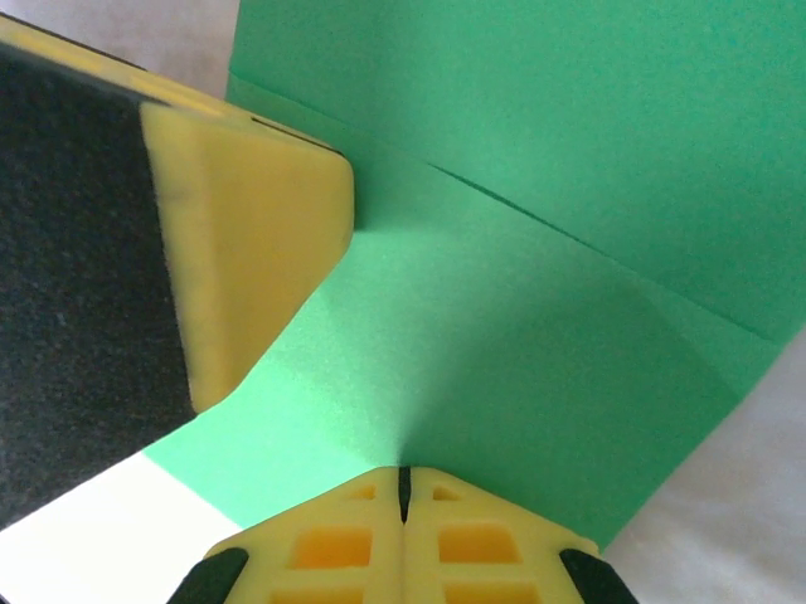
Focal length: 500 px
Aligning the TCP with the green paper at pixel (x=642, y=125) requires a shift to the right.
